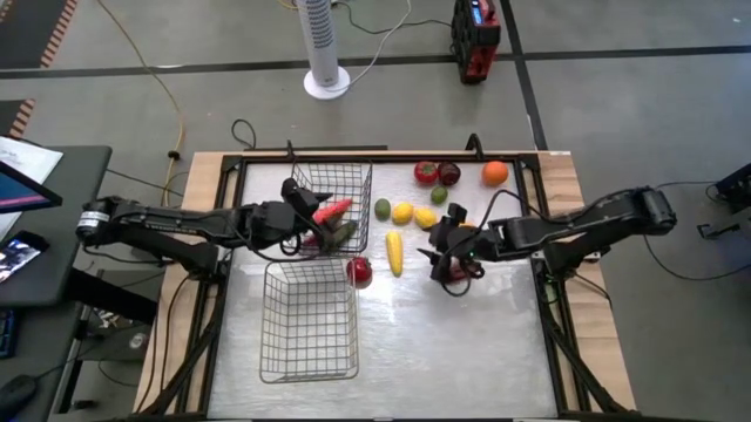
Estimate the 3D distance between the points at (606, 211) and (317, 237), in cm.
55.8
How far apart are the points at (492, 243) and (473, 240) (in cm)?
5.0
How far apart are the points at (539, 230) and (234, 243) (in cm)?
58.9
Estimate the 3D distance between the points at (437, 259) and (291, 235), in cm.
32.8
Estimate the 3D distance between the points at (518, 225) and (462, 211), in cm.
15.5
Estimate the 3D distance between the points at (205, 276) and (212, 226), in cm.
25.5
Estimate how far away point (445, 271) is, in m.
0.83
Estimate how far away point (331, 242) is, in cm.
78.4
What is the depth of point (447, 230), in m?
0.80
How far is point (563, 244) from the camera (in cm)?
89.2
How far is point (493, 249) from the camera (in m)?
0.73
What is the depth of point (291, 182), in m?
0.83
